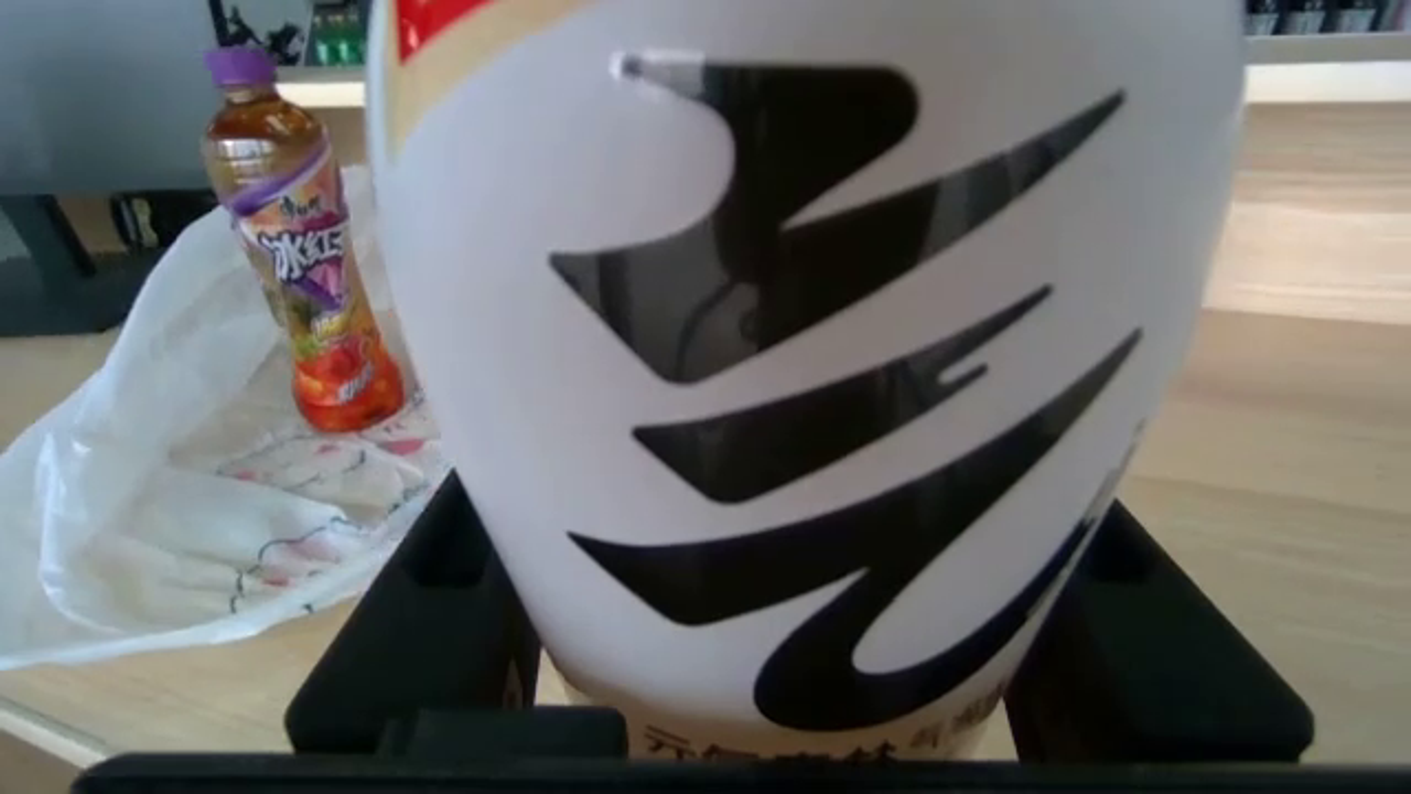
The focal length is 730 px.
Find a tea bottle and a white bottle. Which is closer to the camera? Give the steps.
Tea bottle: pixel (296, 252), depth: about 40.0 cm
White bottle: pixel (814, 378), depth: about 5.2 cm
Comparison: 5.2 < 40.0
Closer to the camera: white bottle
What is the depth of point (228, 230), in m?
0.466
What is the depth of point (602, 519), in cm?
6.2
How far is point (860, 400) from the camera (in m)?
0.053
